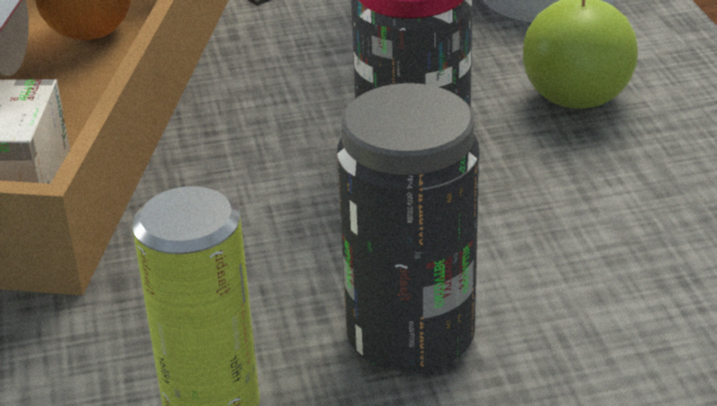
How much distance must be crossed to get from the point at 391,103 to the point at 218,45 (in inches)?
15.55

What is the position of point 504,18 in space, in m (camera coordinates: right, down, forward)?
(0.119, -0.151, 1.085)

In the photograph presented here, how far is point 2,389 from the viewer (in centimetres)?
75.2

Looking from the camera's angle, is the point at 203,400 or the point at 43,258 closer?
the point at 203,400

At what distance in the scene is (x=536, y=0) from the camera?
106.5 cm

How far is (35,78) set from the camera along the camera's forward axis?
1.026m

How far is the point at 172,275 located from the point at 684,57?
0.531 m

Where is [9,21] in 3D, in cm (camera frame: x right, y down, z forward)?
(-25.4, -13.2, 96.9)

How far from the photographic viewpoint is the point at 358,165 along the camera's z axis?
68.1cm

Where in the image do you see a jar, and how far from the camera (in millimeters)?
(409, 225), 684 millimeters

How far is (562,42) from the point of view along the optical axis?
923 mm

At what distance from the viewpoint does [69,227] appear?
2.583 feet

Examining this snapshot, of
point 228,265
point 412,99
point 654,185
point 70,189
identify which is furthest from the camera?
point 654,185

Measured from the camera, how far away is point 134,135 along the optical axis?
0.898 meters

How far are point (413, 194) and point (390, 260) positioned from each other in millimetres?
45

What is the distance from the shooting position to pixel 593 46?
91.9 cm

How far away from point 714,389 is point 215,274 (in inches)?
11.30

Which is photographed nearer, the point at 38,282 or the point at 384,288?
the point at 384,288
